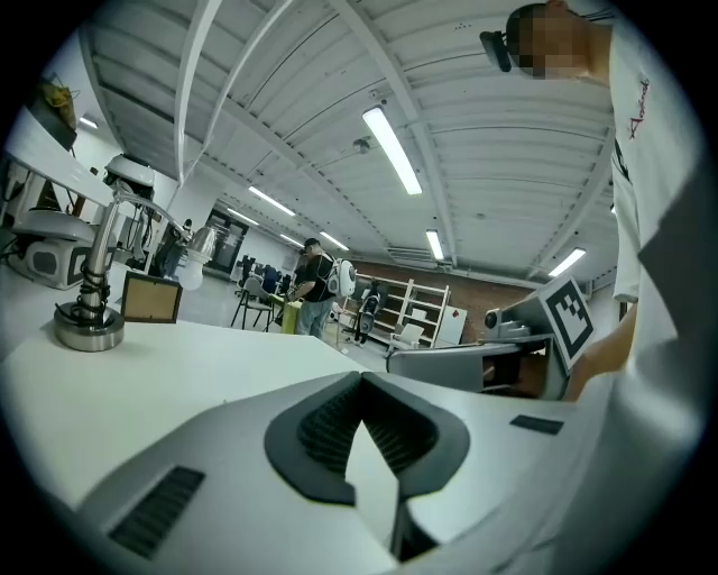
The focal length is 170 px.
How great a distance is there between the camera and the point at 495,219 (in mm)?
2247

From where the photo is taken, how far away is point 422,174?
2.036 metres

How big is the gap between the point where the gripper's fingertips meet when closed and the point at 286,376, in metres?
0.330

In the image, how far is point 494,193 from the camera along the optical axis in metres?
1.791

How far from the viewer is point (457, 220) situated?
2724mm

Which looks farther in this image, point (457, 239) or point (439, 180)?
point (457, 239)

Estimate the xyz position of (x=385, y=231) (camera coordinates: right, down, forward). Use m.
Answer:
(0.704, -1.357, 4.189)

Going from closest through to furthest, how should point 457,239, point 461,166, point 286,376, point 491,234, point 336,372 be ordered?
1. point 286,376
2. point 336,372
3. point 461,166
4. point 491,234
5. point 457,239

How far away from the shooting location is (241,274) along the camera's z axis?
420.2cm

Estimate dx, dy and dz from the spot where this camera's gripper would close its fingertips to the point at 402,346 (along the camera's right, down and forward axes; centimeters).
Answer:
(90.9, 122.3, 321.3)

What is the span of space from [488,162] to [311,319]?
2.780m

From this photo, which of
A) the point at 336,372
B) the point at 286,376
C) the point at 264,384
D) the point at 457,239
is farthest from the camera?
the point at 457,239

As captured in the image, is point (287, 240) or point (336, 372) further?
point (287, 240)

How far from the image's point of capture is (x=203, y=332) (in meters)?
0.351

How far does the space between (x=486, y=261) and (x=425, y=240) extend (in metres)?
1.703

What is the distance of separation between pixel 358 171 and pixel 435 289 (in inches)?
131.86

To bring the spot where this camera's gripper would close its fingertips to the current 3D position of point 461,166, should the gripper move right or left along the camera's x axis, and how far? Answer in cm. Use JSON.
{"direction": "right", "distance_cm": 127.0}

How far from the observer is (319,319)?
1970 millimetres

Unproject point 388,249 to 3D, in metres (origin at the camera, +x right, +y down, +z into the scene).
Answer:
(0.876, -0.994, 4.695)

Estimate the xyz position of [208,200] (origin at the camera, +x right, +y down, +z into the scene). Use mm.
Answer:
(-3968, -2241, 3335)

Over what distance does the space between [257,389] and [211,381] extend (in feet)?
0.277

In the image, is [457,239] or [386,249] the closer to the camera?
[457,239]

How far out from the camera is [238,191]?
3707 millimetres

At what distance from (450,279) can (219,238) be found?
6.594 m

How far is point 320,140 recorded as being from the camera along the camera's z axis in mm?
1915

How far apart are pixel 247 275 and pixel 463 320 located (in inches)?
221.48

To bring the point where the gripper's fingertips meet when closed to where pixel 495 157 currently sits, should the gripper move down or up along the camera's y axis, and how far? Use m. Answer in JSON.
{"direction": "up", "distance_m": 1.466}
